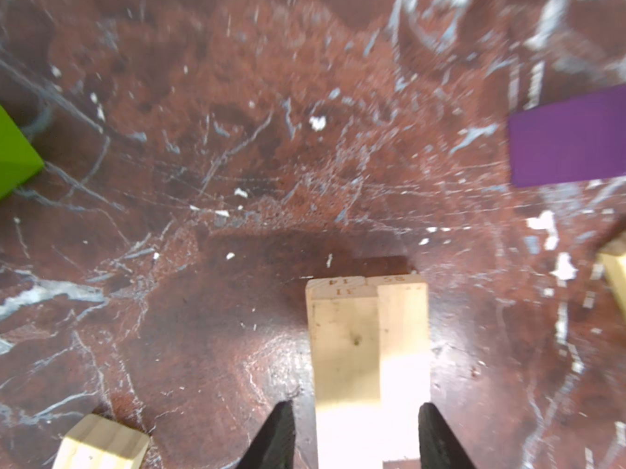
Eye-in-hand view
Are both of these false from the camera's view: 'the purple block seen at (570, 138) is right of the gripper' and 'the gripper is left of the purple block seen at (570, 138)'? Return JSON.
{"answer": "no"}
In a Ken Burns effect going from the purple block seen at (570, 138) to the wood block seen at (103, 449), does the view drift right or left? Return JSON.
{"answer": "left"}
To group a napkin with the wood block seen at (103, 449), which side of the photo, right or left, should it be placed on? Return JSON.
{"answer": "left"}
